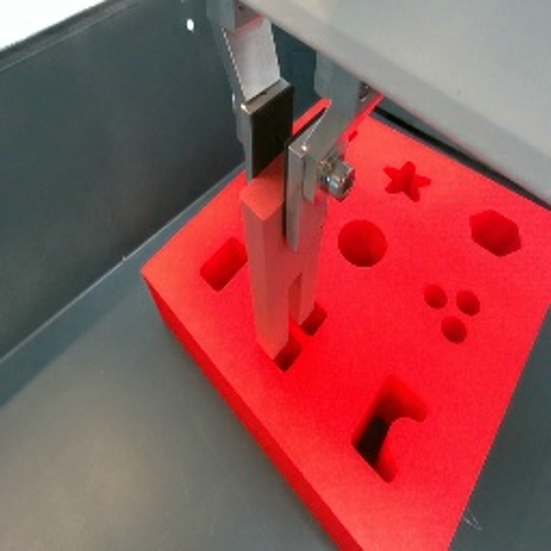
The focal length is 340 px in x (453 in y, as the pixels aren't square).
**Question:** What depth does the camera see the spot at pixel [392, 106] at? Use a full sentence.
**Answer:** The camera's distance to the spot at pixel [392, 106] comes out to 393 mm.

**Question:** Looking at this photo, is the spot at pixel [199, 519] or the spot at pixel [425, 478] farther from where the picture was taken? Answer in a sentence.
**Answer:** In terms of distance to the camera, between the spot at pixel [199, 519] and the spot at pixel [425, 478] the larger belongs to the spot at pixel [199, 519].

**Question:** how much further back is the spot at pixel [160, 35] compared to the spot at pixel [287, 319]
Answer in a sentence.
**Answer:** The depth gap between the spot at pixel [287, 319] and the farther spot at pixel [160, 35] is 101 mm.

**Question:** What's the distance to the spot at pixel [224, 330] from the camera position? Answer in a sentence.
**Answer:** From the viewpoint of this photo, the spot at pixel [224, 330] is 221 mm away.

